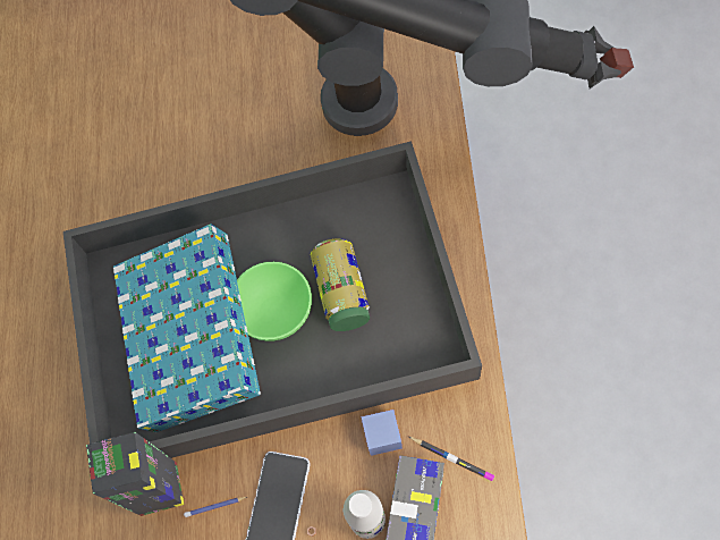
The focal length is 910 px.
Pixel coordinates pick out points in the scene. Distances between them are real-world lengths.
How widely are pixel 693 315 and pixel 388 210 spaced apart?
37.28 inches

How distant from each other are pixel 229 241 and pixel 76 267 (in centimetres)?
25.7

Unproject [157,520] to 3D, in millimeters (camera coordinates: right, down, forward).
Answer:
(-310, 382, 1385)

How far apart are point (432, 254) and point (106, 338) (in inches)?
22.04

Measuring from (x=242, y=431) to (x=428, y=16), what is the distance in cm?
67.8

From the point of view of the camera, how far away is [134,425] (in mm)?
1441

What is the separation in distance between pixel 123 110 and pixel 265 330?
1.724 ft

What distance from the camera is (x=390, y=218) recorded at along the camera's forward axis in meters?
1.548

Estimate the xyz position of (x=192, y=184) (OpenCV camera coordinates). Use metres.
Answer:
(-0.297, -0.152, 1.605)

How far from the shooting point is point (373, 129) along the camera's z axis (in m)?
1.603

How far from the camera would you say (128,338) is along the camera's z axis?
1441 mm

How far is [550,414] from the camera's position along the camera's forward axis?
2.071 m

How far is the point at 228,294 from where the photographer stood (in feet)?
4.619

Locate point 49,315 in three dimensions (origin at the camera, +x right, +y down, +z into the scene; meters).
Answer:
(-0.527, 0.078, 1.528)

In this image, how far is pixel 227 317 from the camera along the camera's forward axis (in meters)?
1.384

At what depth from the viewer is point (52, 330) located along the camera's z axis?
1.517m

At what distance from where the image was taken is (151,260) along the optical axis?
4.818ft

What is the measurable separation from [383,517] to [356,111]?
2.271 ft
